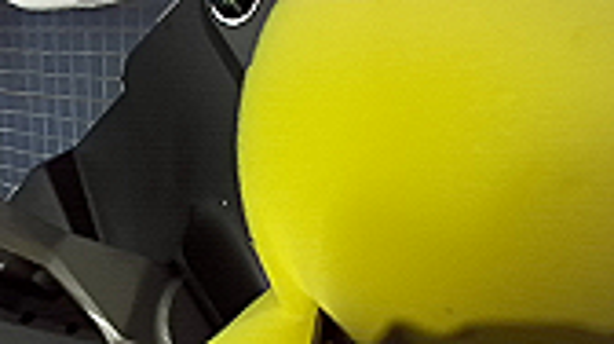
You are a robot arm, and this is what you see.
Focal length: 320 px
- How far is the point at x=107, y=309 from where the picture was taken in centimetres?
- 25.0 cm
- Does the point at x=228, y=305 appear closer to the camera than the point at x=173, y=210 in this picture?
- Yes
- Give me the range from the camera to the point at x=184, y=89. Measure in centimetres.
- 31.8 cm
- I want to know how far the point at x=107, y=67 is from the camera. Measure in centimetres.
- 70.7 cm
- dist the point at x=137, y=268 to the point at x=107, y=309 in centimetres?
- 4.2 cm
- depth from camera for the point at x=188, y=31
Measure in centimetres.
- 31.0 cm
